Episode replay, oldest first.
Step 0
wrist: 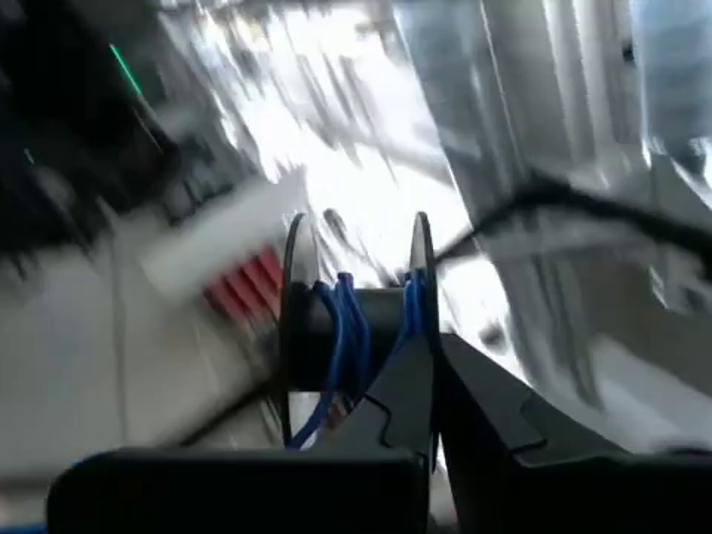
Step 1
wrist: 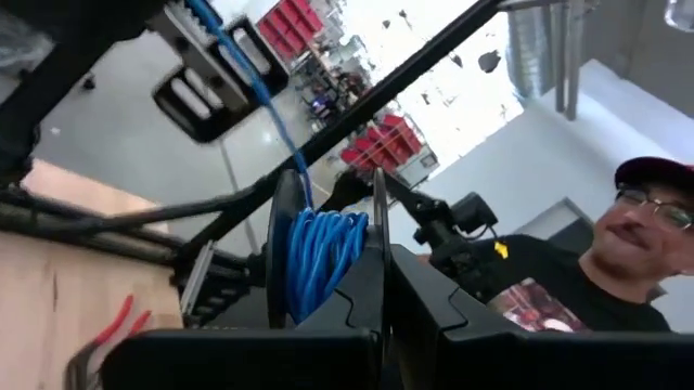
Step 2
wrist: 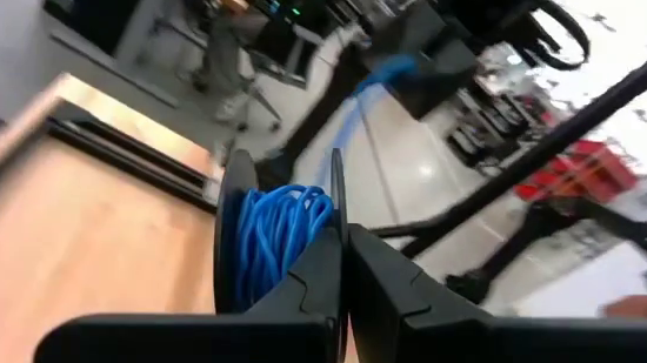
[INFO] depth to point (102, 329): 3 cm
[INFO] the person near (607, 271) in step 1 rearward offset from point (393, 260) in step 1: 54 cm
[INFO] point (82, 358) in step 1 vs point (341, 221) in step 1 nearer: Point (341, 221) in step 1
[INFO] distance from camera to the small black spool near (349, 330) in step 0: 12 cm
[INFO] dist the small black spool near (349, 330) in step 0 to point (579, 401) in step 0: 386 cm
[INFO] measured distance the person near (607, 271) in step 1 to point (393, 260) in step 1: 72 cm
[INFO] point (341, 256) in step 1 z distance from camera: 11 cm
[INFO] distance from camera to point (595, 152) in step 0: 230 cm
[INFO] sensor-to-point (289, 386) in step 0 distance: 12 cm
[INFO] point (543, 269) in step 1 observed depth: 67 cm
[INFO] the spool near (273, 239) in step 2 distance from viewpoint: 12 cm
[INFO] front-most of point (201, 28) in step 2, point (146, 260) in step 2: Point (146, 260) in step 2
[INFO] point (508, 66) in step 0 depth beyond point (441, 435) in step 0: 252 cm
